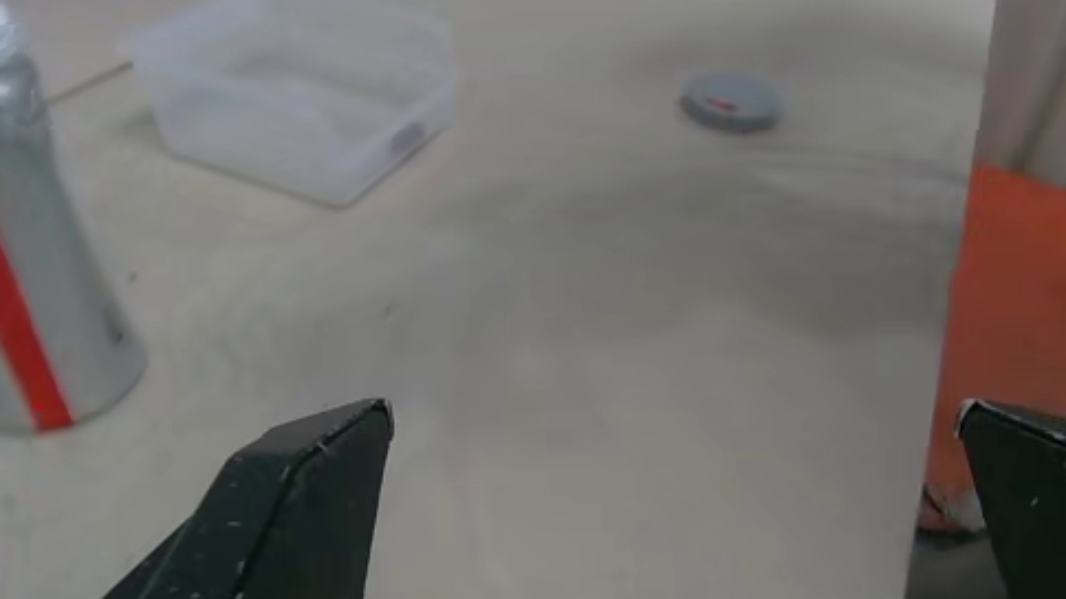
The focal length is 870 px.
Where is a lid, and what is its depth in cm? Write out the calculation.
Location: (732, 100)
Edge pixels: (679, 104), (780, 104)
Size in the image = 780 - 679 = 101 px
Real size ≈ 5.4 cm
Depth = focal length · real size / size in the image = 870 · 5.4 / 101 = 46.5 cm
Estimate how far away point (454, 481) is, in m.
0.250
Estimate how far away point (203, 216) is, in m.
0.331
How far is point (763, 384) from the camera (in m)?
0.294
